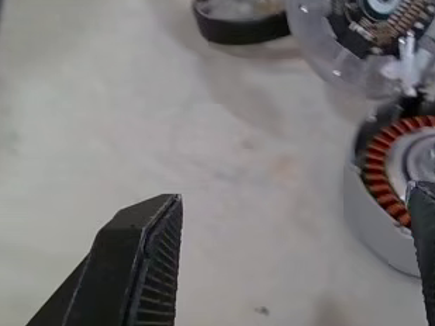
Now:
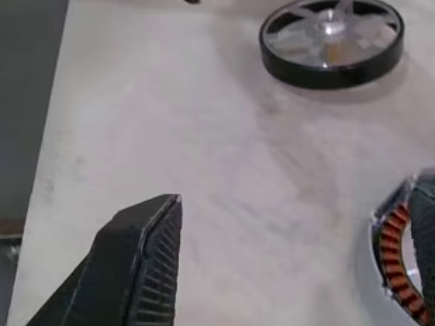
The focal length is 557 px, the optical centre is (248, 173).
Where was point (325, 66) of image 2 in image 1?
[258, 18]
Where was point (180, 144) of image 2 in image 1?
[121, 111]
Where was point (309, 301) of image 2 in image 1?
[262, 237]
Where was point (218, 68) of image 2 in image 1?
[156, 41]
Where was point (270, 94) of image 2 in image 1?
[209, 58]
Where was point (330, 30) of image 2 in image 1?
out of view
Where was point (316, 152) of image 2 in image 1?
[259, 102]
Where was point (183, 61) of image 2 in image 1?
[120, 40]
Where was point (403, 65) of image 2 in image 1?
hidden
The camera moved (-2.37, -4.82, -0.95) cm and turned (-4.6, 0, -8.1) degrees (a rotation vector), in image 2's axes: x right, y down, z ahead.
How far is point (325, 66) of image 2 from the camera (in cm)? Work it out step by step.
In image 1: (258, 18)
Lens distortion: small
With the camera's turn undone = (258, 18) rotated by (4.6, 0, 8.1) degrees = (284, -28)
Parallax in y = -28 - 66 = -94 px
Pixels from centre = -28 - 173 = -201 px
Depth = (focal length * move down - pixels from centre * move ahead) / parallax = (557 * (-4.82) - (-201) * (-0.95)) / (-94) = (-2684.74 - 190.95) / (-94) = -2875.69 / (-94) = 30.6 cm
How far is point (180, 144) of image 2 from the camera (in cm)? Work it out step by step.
In image 1: (121, 111)
Lens distortion: small
With the camera's turn undone = (121, 111) rotated by (4.6, 0, 8.1) degrees = (133, 48)
Parallax in y = 48 - 144 = -96 px
Pixels from centre = 48 - 173 = -125 px
Depth = (focal length * move down - pixels from centre * move ahead) / parallax = (557 * (-4.82) - (-125) * (-0.95)) / (-96) = (-2684.74 - 118.75) / (-96) = -2803.49 / (-96) = 29.2 cm
